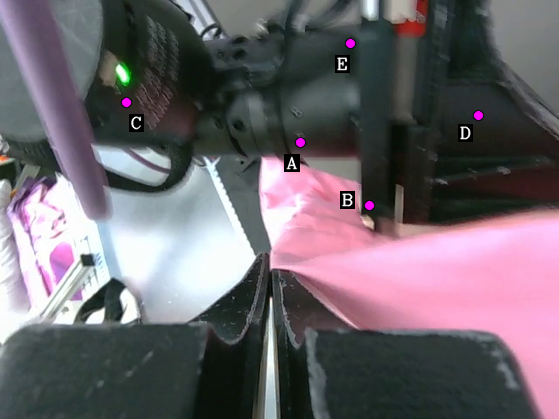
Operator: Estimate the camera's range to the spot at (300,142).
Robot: The spot at (300,142) sits about 0.145 metres away.
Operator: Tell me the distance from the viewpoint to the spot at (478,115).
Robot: Around 0.126 metres.
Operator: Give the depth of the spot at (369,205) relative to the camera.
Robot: Depth: 0.140 metres.
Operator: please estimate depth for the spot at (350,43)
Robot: Close to 0.129 metres.
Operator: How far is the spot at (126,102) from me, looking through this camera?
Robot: Maybe 0.101 metres.
